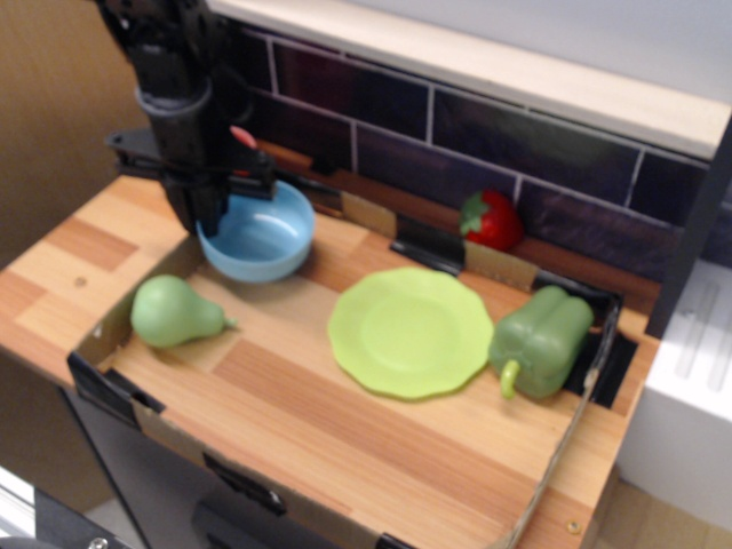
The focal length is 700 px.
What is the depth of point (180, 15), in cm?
31.7
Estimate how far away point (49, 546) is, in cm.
25.7
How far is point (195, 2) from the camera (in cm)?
32.4
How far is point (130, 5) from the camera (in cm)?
31.5
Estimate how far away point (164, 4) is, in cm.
29.9
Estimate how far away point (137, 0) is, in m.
0.302
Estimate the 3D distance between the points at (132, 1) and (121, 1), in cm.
0.7
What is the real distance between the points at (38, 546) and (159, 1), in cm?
22.3
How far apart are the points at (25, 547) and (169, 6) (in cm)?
22.7
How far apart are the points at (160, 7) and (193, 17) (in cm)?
2.8
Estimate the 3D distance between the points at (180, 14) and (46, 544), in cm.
22.8
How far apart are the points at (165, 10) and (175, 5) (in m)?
0.007
